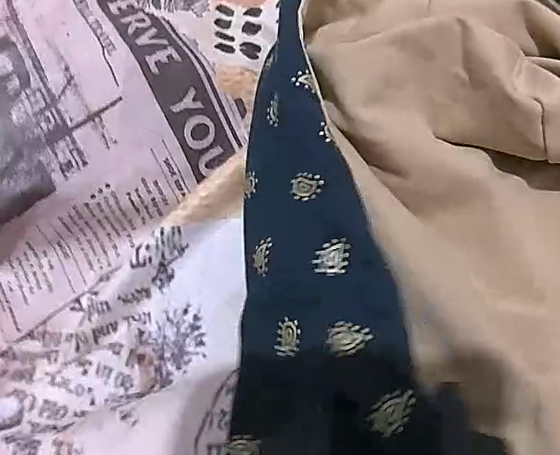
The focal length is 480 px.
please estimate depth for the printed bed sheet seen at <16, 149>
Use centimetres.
18.3 centimetres.
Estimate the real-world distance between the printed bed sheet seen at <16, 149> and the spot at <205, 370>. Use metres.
0.124 metres.
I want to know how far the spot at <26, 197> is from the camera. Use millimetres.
184 millimetres.
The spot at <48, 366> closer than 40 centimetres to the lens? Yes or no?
Yes.
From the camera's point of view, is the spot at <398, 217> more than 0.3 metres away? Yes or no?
No.
